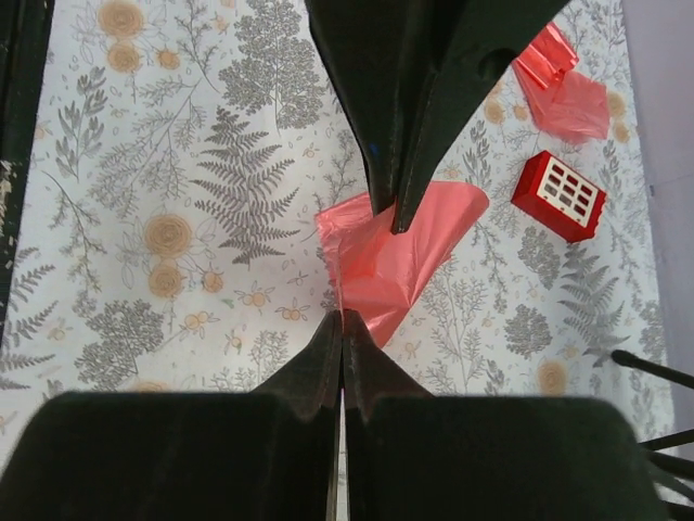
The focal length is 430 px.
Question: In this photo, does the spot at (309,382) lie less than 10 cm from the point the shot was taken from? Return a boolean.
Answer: True

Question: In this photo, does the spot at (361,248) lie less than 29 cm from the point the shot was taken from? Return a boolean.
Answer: True

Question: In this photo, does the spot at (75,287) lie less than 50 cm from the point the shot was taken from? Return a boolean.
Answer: True

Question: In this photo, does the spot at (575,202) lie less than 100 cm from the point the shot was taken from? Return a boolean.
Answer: True

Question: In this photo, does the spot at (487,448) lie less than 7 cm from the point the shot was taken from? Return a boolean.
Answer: True

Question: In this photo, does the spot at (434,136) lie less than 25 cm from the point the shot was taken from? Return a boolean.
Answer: True

